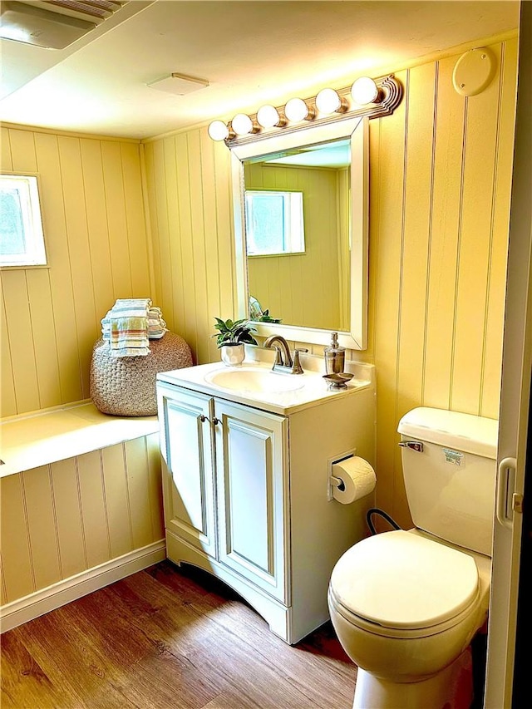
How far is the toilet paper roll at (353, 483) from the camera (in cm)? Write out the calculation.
Edge pixels: (351, 456), (351, 503)
Actual size ~ 17.7 cm
Apparent size = 503 - 456 = 47 px
Focal length ~ 550 px
Distance = focal length * actual size / apparent size = 550 * 17.7 / 47 = 207.1 cm
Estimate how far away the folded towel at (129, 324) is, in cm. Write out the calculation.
Edge pixels: (126, 299), (126, 356)
Actual size ~ 28.7 cm
Apparent size = 356 - 299 = 57 px
Distance = focal length * actual size / apparent size = 550 * 28.7 / 57 = 276.9 cm
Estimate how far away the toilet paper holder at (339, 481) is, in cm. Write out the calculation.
Edge pixels: (343, 451), (329, 500)
Actual size ~ 19.2 cm
Apparent size = sqrt((343 - 329)**2 + (500 - 451)**2) = 51 px
Distance = focal length * actual size / apparent size = 550 * 19.2 / 51 = 207.1 cm
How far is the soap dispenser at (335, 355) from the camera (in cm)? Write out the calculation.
Edge pixels: (334, 331), (334, 373)
Actual size ~ 16.6 cm
Apparent size = 373 - 331 = 42 px
Distance = focal length * actual size / apparent size = 550 * 16.6 / 42 = 217.4 cm
